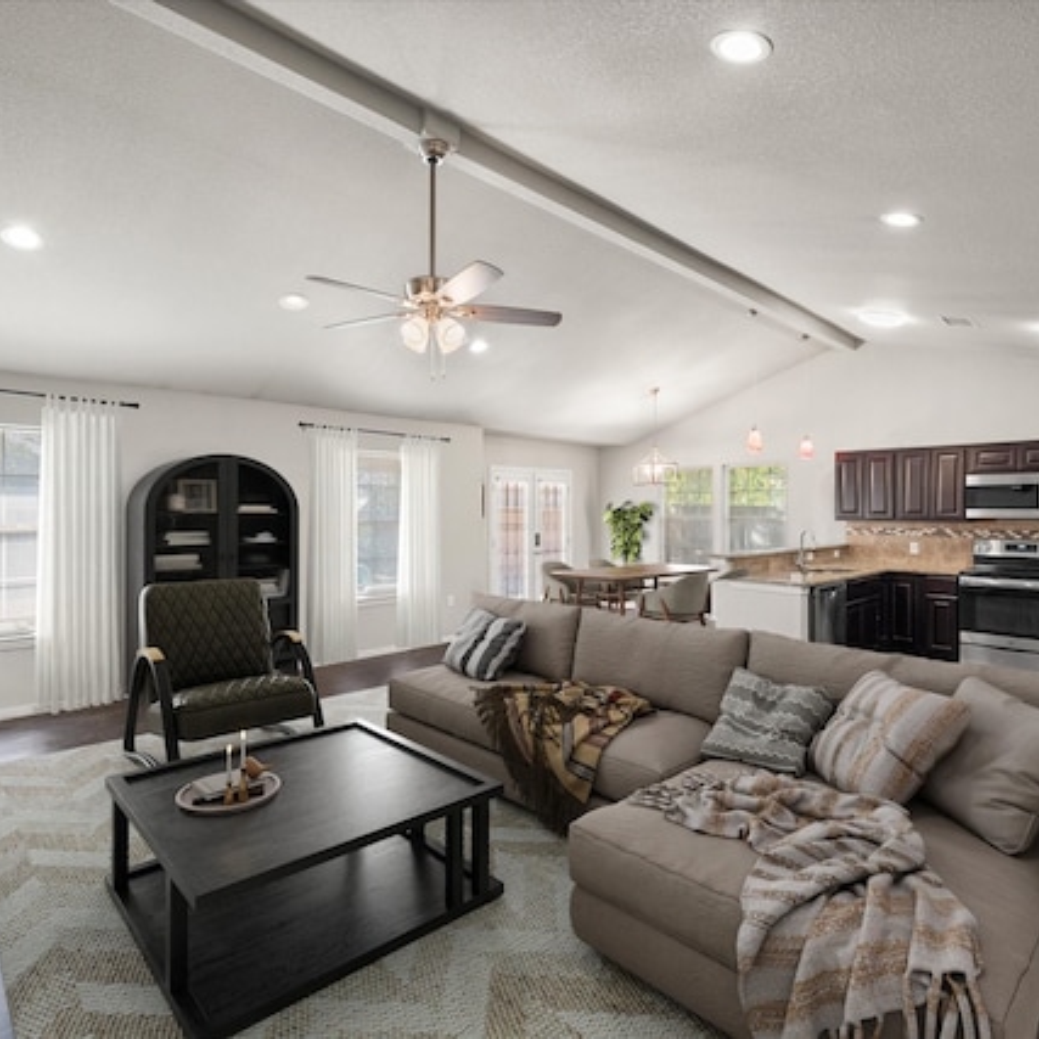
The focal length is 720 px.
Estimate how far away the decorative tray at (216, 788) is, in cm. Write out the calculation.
Opposite edges: (174, 796), (279, 792)
Actual span ≈ 36.0 cm
Span in pixels = √((279 − 174)² + (796 − 792)²) = 105 px
Depth = focal length × actual span / span in pixels = 720 × 36.0 / 105 = 246.9 cm
